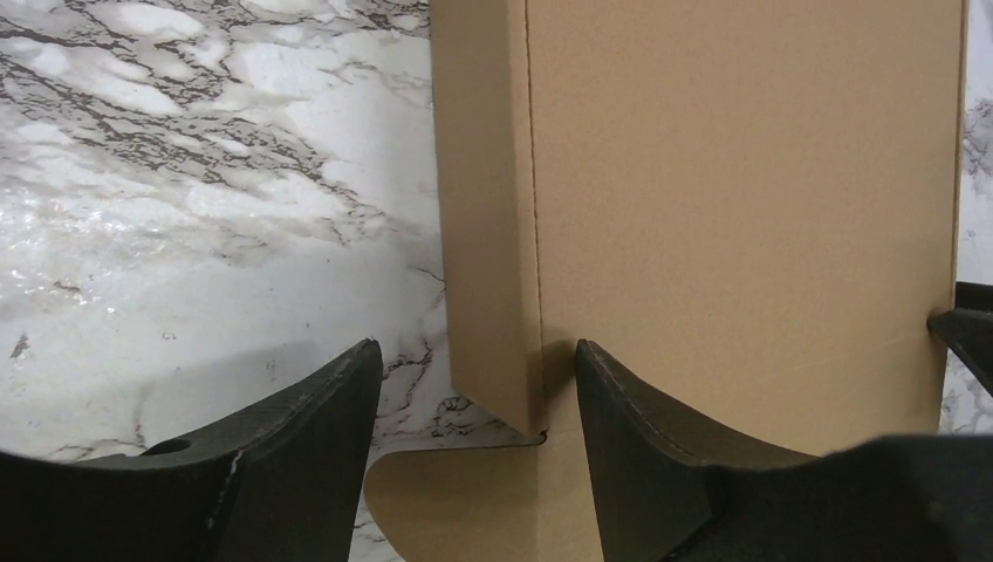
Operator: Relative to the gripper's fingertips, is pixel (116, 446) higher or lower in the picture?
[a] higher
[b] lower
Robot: [b]
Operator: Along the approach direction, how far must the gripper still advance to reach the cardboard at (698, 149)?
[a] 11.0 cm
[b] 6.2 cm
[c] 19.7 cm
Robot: [b]
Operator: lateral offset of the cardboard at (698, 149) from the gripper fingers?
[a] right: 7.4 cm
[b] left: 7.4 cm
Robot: [a]
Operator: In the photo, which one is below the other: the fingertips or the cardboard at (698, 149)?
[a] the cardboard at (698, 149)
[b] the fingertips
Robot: [b]
